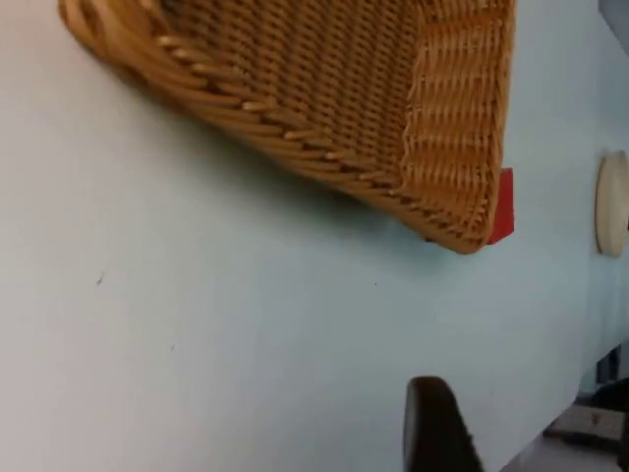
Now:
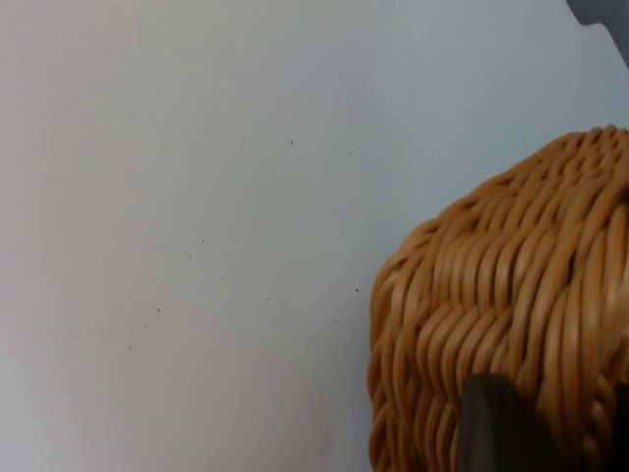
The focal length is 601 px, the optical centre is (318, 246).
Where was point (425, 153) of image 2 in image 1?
out of view
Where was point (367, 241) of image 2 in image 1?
out of view
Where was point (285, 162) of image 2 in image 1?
out of view
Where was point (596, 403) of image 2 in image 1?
on the gripper
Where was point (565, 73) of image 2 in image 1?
out of view
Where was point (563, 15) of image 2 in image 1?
out of view
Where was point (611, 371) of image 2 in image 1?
moved
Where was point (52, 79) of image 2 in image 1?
out of view
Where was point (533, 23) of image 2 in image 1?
out of view
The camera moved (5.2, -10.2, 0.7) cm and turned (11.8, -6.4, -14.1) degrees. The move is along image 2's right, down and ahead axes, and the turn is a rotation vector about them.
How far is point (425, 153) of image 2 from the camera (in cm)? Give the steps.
Match in image 1: out of view, so can't triangulate
Estimated depth ≈ 39.1 cm
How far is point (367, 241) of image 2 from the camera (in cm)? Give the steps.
Match in image 1: out of view, so can't triangulate
Estimated depth ≈ 35.2 cm
